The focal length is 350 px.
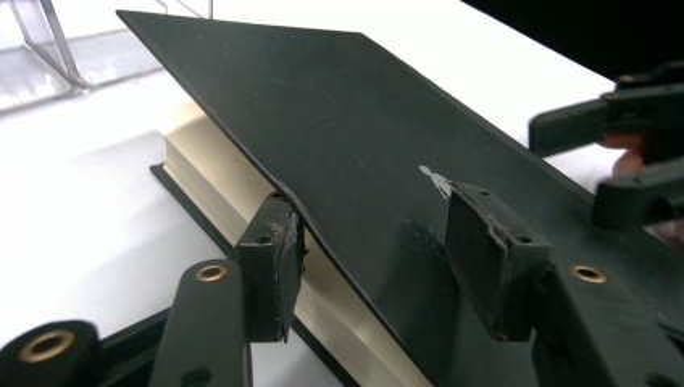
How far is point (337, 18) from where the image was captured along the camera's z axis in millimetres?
311

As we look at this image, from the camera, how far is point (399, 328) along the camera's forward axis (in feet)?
0.249

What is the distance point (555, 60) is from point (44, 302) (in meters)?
0.458

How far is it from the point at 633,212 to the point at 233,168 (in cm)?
15.4

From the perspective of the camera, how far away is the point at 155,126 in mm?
176

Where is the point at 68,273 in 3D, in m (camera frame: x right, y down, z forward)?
(-0.096, 0.028, 0.122)

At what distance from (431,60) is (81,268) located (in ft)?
0.939

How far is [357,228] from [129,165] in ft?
0.399

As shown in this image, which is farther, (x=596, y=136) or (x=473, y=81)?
(x=473, y=81)

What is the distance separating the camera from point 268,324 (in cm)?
7.2

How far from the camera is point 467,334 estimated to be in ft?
0.264

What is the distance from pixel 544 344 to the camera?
0.065m

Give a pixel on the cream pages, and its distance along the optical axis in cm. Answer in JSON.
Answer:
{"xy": [234, 194], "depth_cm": 12.7}

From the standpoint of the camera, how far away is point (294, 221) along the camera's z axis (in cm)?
8.5

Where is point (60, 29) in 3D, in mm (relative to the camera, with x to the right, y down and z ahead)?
(-123, -72, 152)

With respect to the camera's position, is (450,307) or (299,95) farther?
(299,95)

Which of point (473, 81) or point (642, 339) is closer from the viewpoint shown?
point (642, 339)

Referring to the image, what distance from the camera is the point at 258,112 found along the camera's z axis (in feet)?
0.369
